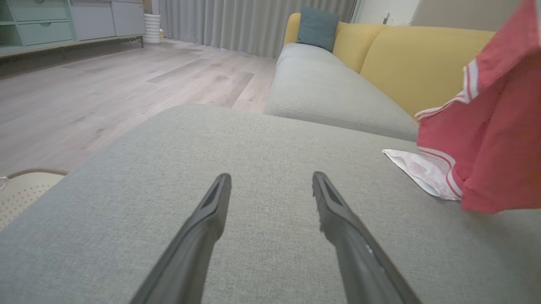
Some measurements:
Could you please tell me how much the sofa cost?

Sorry, I can't tell from the photo.

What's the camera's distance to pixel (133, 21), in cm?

Approx. 231 cm.

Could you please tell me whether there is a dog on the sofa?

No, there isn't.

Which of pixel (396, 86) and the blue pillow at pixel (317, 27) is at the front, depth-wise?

Pixel (396, 86).

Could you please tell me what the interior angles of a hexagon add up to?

The interior angles of a hexagon add up to 720 degrees.

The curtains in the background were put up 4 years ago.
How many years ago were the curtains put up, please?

4 years ago.

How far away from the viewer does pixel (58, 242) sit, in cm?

Approx. 19 cm.

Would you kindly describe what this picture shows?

Two dark gripper fingers reach over a grey sofa seat with yellow backrests, with a red and white cloth on the right and a wooden floor, curtains and a cabinet in the background.

